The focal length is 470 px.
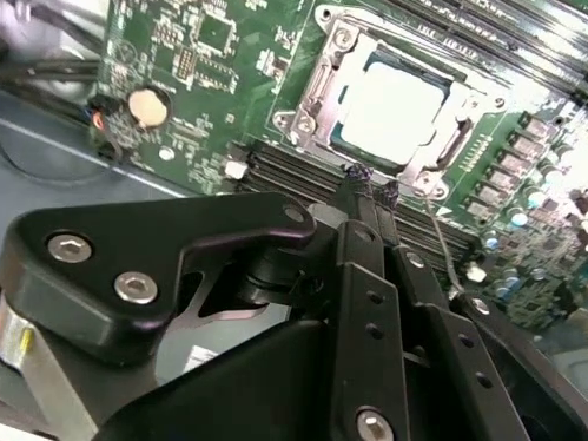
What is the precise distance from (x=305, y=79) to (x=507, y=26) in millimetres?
96

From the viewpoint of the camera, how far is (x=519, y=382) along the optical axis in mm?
98

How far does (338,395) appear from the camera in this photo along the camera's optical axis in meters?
0.06

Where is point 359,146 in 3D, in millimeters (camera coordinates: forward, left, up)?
(239, -34, 38)

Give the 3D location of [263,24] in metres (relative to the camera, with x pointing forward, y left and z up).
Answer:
(0.223, 0.014, 0.092)

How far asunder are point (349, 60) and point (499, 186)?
104 mm

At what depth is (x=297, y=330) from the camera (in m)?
0.08

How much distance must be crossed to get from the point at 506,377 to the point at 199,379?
0.07m

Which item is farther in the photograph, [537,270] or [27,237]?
[537,270]

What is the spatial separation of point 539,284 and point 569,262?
2.3 centimetres

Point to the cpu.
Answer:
(392, 110)

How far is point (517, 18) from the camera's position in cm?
20.2

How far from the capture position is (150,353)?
2.91 inches

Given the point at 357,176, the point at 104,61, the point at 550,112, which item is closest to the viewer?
the point at 357,176

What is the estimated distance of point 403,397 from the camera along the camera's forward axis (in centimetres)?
6.9

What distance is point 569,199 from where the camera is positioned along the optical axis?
24.4 centimetres

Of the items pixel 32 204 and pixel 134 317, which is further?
pixel 32 204

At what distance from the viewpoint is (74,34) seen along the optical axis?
254 mm
